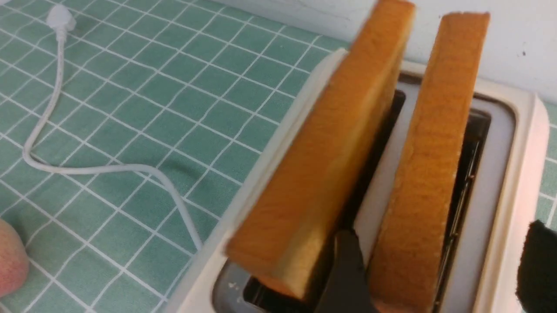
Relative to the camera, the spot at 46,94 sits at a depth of 50.0 centimetres.
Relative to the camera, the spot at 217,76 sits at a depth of 48.0 centimetres.
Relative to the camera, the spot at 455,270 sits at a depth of 15.2 centimetres.
